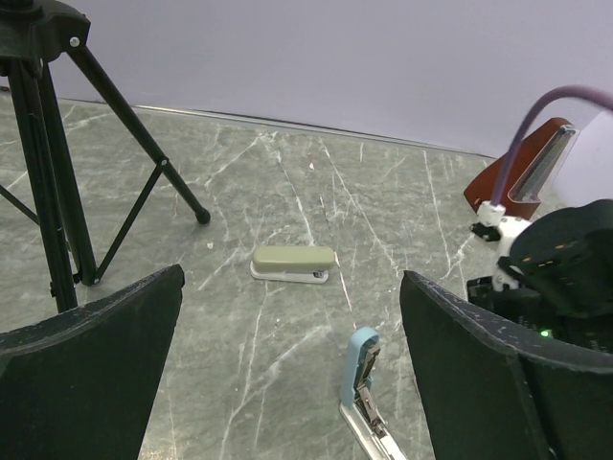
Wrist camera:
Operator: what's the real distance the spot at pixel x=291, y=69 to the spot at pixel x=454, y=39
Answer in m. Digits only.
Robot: 0.293
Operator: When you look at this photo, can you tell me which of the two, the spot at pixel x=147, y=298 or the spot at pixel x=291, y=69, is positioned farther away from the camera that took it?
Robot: spot at pixel x=291, y=69
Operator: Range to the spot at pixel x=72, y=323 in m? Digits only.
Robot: 0.088
